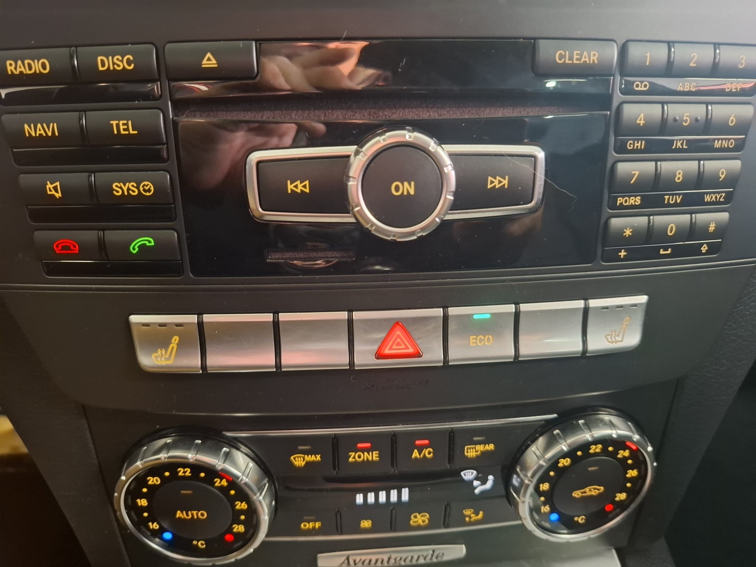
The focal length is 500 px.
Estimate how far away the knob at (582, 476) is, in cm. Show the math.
Edge pixels: (510, 477), (653, 476)
Real span ≈ 5.6 cm
Span in the image = √((653 − 510)² + (477 − 476)²) = 143 px
Depth = focal length × real span / span in the image = 500 × 5.6 / 143 = 19.6 cm
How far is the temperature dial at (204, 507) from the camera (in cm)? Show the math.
Edge pixels: (114, 499), (274, 499)
Real span ≈ 6.0 cm
Span in the image = 274 − 114 = 160 px
Depth = focal length × real span / span in the image = 500 × 6.0 / 160 = 18.8 cm
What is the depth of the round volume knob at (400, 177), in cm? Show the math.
Edge pixels: (400, 128), (400, 241)
Real span ≈ 3.2 cm
Span in the image = 241 − 128 = 113 px
Depth = focal length × real span / span in the image = 500 × 3.2 / 113 = 14.2 cm
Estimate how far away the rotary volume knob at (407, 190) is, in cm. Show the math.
Edge pixels: (400, 128), (400, 241)
Real span ≈ 3.2 cm
Span in the image = 241 − 128 = 113 px
Depth = focal length × real span / span in the image = 500 × 3.2 / 113 = 14.2 cm
